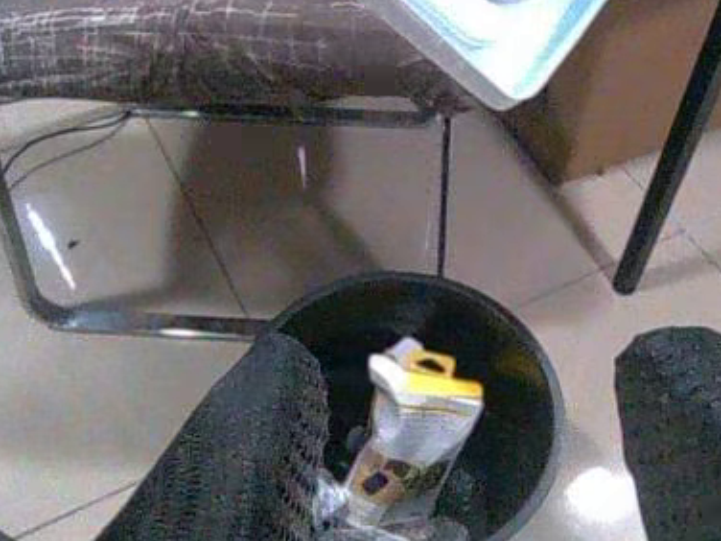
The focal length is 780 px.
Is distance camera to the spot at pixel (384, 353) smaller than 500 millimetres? no
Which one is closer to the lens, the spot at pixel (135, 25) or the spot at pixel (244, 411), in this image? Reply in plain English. When the spot at pixel (135, 25) and the spot at pixel (244, 411) are compared by distance to the camera, the closer is the spot at pixel (244, 411).
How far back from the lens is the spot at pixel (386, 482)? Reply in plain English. The camera is separated from the spot at pixel (386, 482) by 675 millimetres.
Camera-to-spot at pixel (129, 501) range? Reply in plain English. The spot at pixel (129, 501) has a depth from the camera of 70 millimetres.
